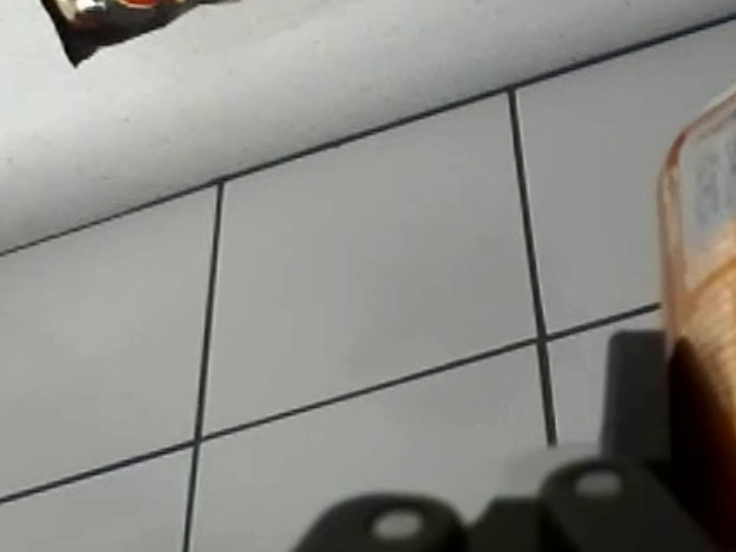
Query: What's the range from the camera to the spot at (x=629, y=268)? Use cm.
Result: ~67.8 cm
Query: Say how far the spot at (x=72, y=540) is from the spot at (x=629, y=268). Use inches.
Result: ~13.0 in
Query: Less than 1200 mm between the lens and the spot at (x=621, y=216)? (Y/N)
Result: Y
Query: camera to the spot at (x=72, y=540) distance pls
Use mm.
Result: ~734 mm
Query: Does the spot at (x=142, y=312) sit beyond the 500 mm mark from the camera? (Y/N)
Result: Y
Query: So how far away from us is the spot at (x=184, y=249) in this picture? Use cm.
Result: ~84.6 cm
